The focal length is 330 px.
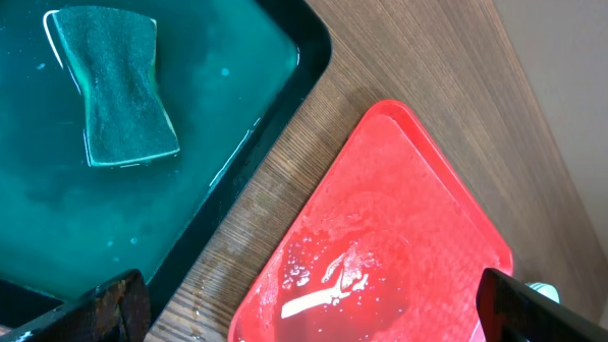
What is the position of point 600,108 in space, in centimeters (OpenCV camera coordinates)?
(45.0, -9.5, 48.4)

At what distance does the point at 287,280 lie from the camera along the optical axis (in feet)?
1.002

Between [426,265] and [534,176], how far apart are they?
0.995 ft

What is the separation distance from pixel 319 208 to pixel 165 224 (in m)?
0.137

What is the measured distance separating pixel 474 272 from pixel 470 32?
13.22 inches

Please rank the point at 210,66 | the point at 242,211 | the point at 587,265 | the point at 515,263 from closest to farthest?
the point at 210,66, the point at 242,211, the point at 515,263, the point at 587,265

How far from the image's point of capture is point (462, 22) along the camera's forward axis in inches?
16.15

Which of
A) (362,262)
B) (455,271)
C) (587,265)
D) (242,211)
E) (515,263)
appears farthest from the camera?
(587,265)

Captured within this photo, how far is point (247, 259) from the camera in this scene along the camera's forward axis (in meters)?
0.285

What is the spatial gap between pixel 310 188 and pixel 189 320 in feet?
0.486

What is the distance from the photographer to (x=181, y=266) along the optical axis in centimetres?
23.1

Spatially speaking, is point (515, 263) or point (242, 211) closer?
point (242, 211)

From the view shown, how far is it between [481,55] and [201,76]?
1.248ft

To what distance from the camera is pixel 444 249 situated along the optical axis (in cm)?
43.0

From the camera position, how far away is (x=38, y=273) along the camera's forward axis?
8.16 inches

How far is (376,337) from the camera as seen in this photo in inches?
14.84

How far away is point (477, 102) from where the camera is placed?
17.45 inches

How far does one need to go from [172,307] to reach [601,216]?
0.862m

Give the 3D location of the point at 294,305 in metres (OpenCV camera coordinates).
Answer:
(-0.009, 0.128, 0.313)

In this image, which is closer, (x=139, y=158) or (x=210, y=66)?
(x=139, y=158)

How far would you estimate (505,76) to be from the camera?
0.476 meters

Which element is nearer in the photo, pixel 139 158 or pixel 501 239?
pixel 139 158

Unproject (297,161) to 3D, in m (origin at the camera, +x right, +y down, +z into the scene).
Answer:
(-0.005, -0.009, 0.302)
